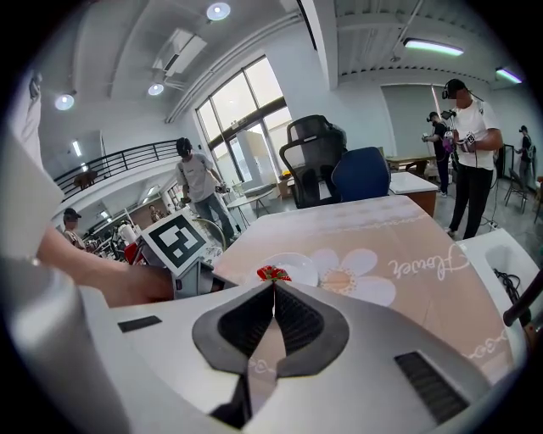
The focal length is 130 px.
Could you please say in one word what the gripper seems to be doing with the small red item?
Grasping
In this picture, how far from the camera is the surface at (354, 145)? In feet, please.
8.4ft from the camera.
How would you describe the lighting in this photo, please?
Bright, with windows and ceiling lights
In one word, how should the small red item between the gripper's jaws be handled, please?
Gently
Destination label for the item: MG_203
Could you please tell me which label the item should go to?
The item should go to the label MG_203.
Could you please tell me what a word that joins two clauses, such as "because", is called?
A word that joins two clauses is called a conjunction.
